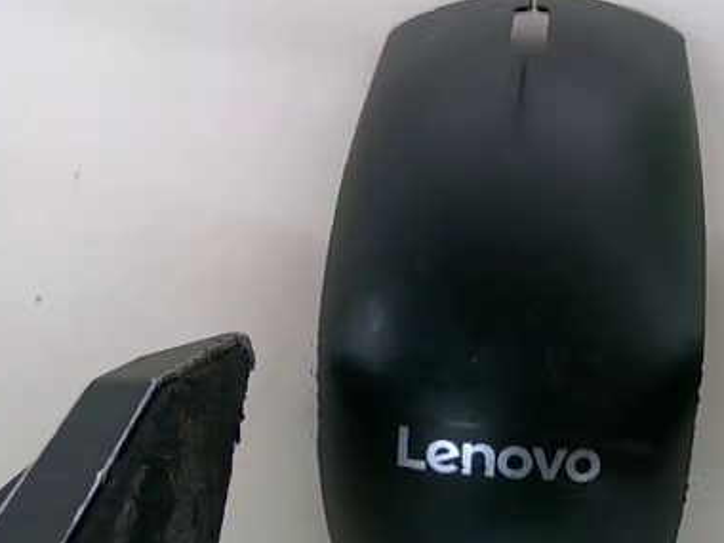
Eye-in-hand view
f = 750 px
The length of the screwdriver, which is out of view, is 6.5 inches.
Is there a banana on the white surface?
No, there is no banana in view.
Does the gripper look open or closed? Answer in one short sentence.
The gripper looks open, as only one finger is in view with nothing pressed against its tip.
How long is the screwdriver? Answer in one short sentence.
The screwdriver is 6.5 inches long.
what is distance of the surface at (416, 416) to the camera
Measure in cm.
9.3 centimeters.
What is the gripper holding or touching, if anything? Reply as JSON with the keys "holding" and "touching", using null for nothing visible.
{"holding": null, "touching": null}
